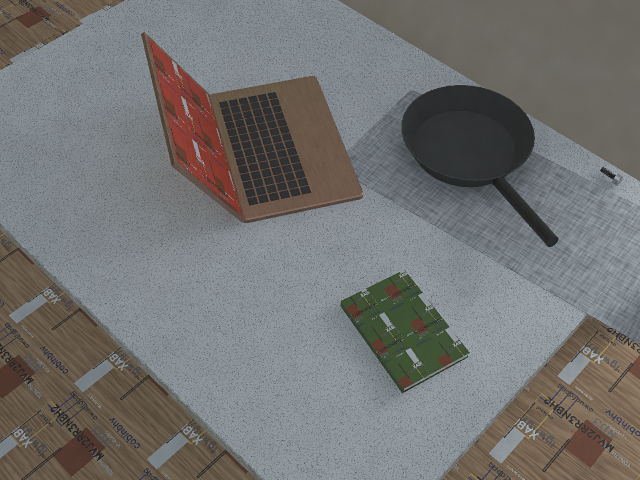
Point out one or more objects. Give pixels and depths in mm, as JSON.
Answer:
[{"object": "book", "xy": [404, 330], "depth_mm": 1298}]

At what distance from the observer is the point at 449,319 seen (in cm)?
132.8

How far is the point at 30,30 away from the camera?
289.0 cm

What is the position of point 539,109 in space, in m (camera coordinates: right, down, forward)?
(0.539, -0.320, 2.062)

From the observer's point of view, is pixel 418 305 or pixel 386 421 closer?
pixel 386 421

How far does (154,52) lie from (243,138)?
0.22 metres

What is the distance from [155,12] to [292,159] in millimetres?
525

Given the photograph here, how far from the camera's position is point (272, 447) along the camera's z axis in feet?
3.93

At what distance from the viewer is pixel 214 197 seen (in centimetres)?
136.4

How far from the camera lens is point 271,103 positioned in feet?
5.25

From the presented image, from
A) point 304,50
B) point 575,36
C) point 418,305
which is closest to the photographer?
point 418,305

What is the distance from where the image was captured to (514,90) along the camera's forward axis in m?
2.08

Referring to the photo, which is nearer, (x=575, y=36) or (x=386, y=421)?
(x=386, y=421)

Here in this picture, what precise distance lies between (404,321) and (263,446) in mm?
292

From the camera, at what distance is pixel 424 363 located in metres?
1.26

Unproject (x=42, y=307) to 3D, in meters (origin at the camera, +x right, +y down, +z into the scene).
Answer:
(-0.731, 0.178, 2.214)

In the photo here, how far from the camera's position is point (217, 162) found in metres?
1.45

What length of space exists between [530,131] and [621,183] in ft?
0.61
